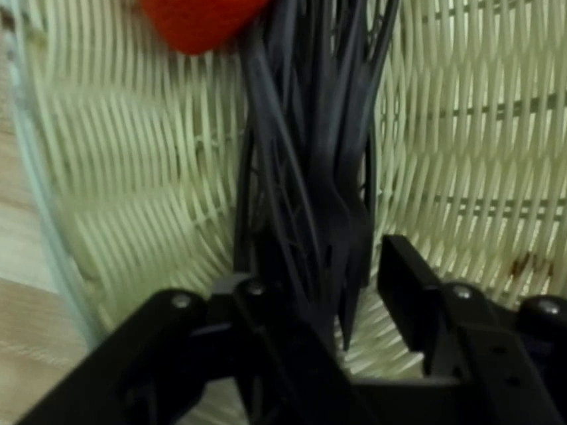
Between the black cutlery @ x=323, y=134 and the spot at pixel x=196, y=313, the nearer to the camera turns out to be the spot at pixel x=196, y=313.
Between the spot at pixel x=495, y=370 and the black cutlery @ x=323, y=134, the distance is 9.6cm.
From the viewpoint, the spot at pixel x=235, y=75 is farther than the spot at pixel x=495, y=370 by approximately 8.1cm.
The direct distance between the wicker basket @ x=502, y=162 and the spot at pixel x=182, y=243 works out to 11.6cm.
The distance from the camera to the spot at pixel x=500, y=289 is 16.8cm.
